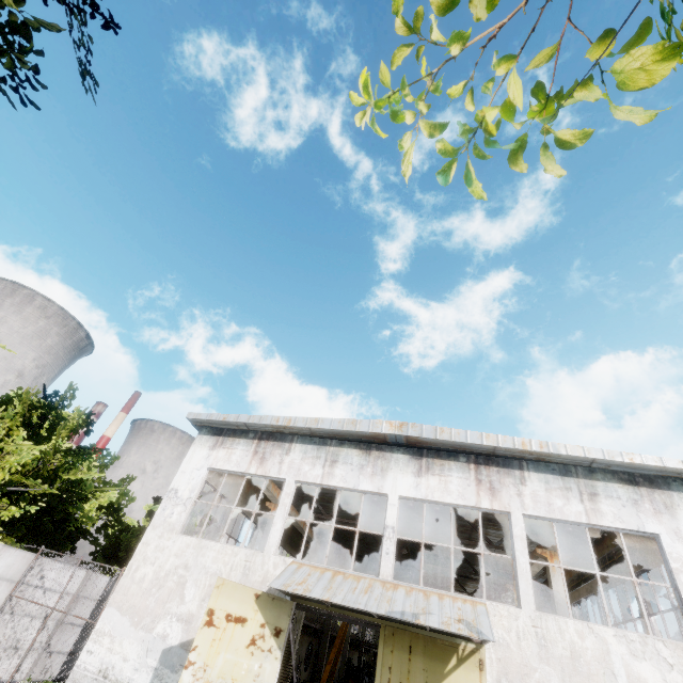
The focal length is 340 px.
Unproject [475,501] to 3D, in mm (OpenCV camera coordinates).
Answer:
(4663, 5555, 11891)

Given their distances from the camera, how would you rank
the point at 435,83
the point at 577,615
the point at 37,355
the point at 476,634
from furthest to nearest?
the point at 37,355 > the point at 577,615 > the point at 476,634 > the point at 435,83

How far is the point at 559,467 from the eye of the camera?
12125mm

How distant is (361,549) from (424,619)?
22724mm

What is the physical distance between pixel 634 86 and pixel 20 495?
65.5ft

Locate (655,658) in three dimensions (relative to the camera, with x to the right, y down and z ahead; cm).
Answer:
(795, 803, 864)

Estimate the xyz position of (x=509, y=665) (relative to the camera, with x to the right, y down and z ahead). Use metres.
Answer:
(4.45, 8.57, 9.03)

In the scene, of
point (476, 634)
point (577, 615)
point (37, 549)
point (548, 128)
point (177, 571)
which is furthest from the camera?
point (577, 615)

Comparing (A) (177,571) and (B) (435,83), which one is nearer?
(B) (435,83)

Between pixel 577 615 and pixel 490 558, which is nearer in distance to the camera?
pixel 577 615

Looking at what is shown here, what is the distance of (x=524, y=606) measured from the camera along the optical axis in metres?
9.77

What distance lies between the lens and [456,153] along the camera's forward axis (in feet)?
7.00

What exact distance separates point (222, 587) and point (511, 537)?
9.02 meters

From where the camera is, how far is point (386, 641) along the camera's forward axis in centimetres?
978

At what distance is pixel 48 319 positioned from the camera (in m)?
70.7

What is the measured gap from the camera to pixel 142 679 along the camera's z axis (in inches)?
402

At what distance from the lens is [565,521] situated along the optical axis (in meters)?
11.1

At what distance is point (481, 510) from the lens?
38.7 feet

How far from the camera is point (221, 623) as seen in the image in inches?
365

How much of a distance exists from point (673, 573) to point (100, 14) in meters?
17.3

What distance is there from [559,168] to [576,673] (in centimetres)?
1258

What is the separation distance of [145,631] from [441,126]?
1557 cm

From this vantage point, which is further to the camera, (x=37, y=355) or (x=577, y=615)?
(x=37, y=355)
